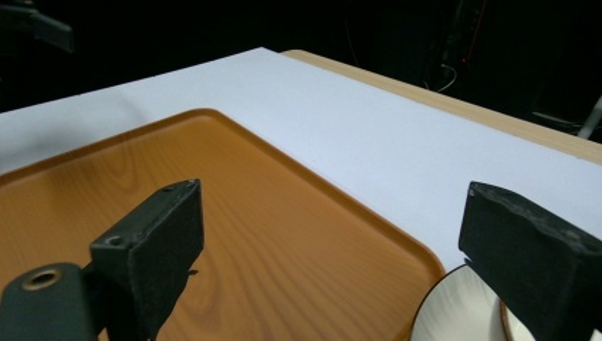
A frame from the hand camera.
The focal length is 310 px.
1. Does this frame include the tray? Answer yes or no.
Yes
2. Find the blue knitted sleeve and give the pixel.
I don't see any blue knitted sleeve in this image.
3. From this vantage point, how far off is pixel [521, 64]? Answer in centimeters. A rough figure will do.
That's 128 cm.
